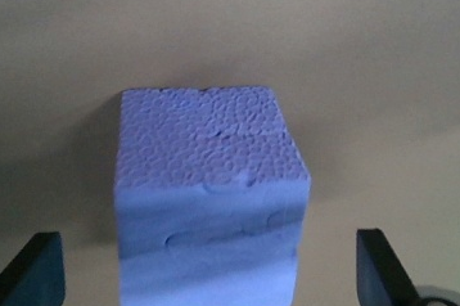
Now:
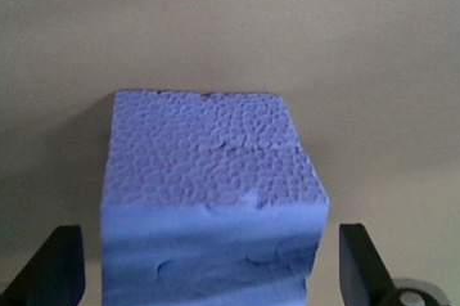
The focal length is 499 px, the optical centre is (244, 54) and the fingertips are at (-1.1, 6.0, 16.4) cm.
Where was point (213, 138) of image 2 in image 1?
[210, 128]
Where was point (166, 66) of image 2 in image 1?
[167, 65]
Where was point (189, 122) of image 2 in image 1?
[188, 115]
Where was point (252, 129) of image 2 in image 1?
[244, 118]
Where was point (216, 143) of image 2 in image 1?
[212, 132]
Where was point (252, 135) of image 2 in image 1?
[244, 124]
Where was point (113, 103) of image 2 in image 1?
[121, 101]
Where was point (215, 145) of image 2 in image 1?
[211, 134]
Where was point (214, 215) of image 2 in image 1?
[210, 194]
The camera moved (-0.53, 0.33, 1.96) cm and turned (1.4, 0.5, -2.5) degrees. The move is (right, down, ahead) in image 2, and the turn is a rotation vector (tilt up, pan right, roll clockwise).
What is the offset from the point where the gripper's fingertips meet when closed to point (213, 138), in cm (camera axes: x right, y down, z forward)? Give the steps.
In image 1: (210, 128)
Lens distortion: small, but the point shifts too little to triangulate reliably
Depth ≈ 15.0 cm
Right of the camera = (x - centre x) · depth / focal length = (213 - 244) · 15.0 / 499 = -0.9 cm
Down from the camera = (y - centre y) · depth / focal length = (138 - 54) · 15.0 / 499 = 2.5 cm
Offset = (right, down, depth) - fingertips = (-0.9, 2.5, 15.0) - (-1.1, 6.0, 16.4) = (0.2, -3.5, -1.4) cm
Is that point where the fingertips would close? no
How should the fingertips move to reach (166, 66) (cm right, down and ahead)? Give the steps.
In image 1: (167, 65)
Lens distortion: small
With the camera's turn undone = (167, 65) rotated by (-1.4, -0.5, 2.5) degrees = (162, 74)
Disparity in y = 74 - 66 = 8 px, too small to triangulate
Depth ≈ 16.6 cm
Right of the camera = (x - centre x) · depth / focal length = (166 - 244) · 16.6 / 499 = -2.6 cm
Down from the camera = (y - centre y) · depth / focal length = (66 - 54) · 16.6 / 499 = 0.4 cm
Offset = (right, down, depth) - fingertips = (-2.6, 0.4, 16.6) - (-1.1, 6.0, 16.4) = (-1.5, -5.6, 0.2) cm
Is that point where the fingertips would close? no
